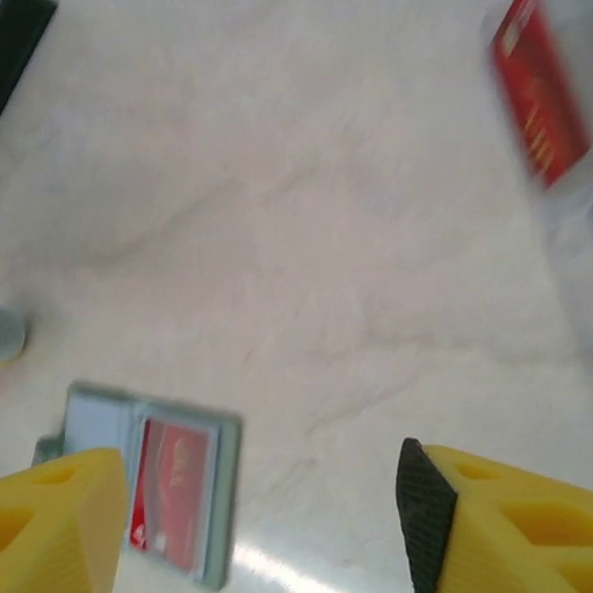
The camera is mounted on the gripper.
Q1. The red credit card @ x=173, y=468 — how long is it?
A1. roughly 84 millimetres

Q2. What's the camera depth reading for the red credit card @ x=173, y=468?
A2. roughly 344 millimetres

